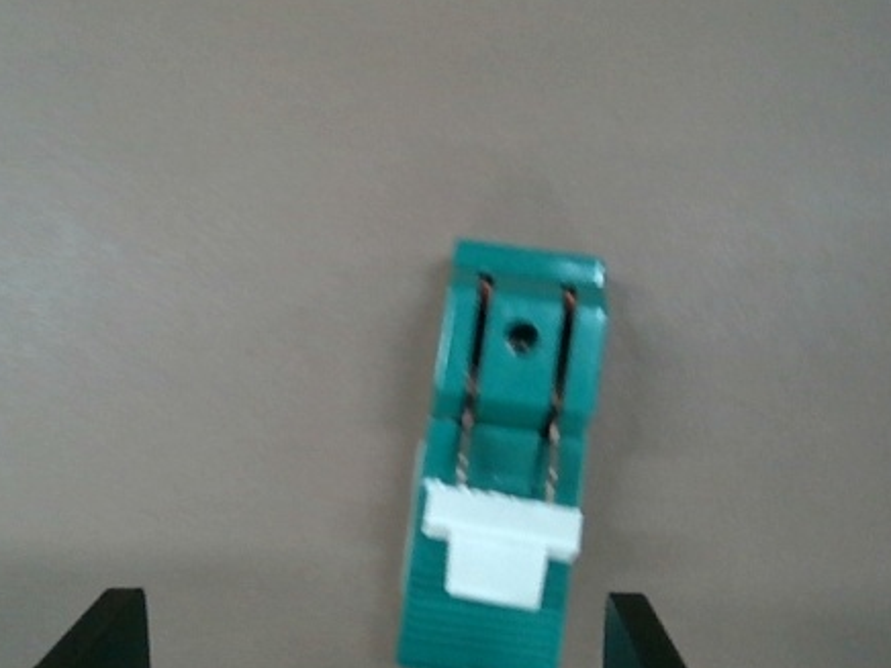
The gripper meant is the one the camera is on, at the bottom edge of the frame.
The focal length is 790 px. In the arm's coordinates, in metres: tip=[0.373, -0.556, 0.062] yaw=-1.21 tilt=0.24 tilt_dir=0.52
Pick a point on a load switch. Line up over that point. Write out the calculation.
Load switch: pixel (505, 497)
Spot straight below the gripper: (394, 600)
Gap right in the image ≈ 0.030 m
Gap up in the image ≈ 0.027 m
Image right, in the arm's axes = (cos(yaw), sin(yaw)) = (cos(-1.21), sin(-1.21)) = (0.353, -0.936)
Image up, in the arm's axes = (-sin(yaw), cos(yaw)) = (0.936, 0.353)
Move = gap right × image right + gap up × image up = 0.030 × (0.353, -0.936) + 0.027 × (0.936, 0.353) = (0.036, -0.019) m
Goal = tip + move = (0.373, -0.556) + (0.036, -0.019) = (0.409, -0.575) m
Distance to move = √(0.036² + (-0.019)²) = 0.041 m
Already lined up (within 0.02 m)? 0.041 ≥ 0.02, so no
